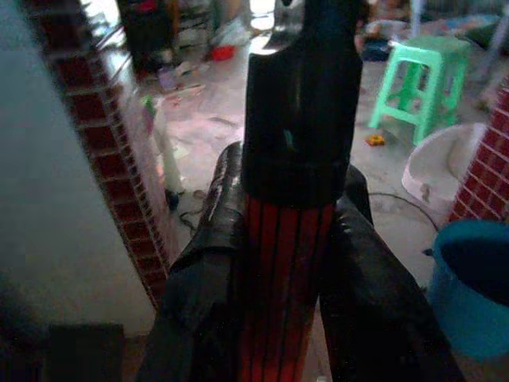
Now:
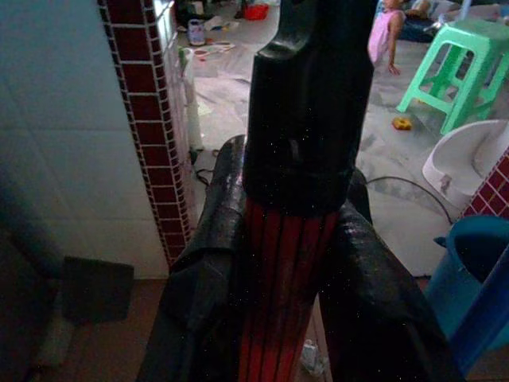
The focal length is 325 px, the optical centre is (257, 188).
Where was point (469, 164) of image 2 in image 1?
[446, 170]
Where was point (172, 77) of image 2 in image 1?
[136, 132]
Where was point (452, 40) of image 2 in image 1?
[408, 57]
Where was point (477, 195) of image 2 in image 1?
[457, 200]
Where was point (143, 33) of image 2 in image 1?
[98, 96]
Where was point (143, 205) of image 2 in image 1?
[123, 261]
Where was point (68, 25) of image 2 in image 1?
[23, 98]
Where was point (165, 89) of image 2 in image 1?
[128, 145]
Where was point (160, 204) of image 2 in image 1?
[140, 258]
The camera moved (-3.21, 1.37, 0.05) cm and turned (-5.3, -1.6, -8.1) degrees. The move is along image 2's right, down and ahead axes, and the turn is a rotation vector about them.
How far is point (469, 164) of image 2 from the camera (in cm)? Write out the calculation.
Same point in image 1: (446, 170)
Lens distortion: small
Corrected for the turn = (446, 170) rotated by (5.3, 1.6, 8.1) degrees = (462, 167)
Shift in x = 462 - 469 = -7 px, too small to triangulate
Estimated depth ≈ 128.2 cm
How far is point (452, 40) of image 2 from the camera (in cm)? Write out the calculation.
Same point in image 1: (408, 57)
Lens distortion: small
Corrected for the turn = (408, 57) rotated by (5.3, 1.6, 8.1) degrees = (446, 43)
Shift in x = 446 - 452 = -6 px, too small to triangulate
Estimated depth ≈ 140.1 cm
